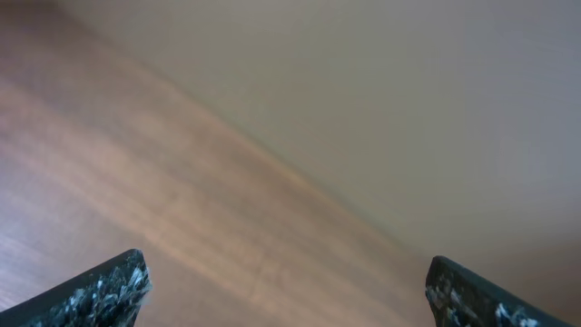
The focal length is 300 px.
checking depth order, the spot at (521, 292) or the spot at (69, 78) nearer the camera?
spot at (69, 78)
Need the closer of the spot at (150, 153) and the spot at (498, 103) to the camera.
spot at (150, 153)
Identify whichever of the spot at (306, 312) and the spot at (487, 222) lies farther from the camera.
spot at (487, 222)
Give the 3D distance separating the spot at (487, 222) and the spot at (521, 292). Give it in millimeters. Just the number.
274
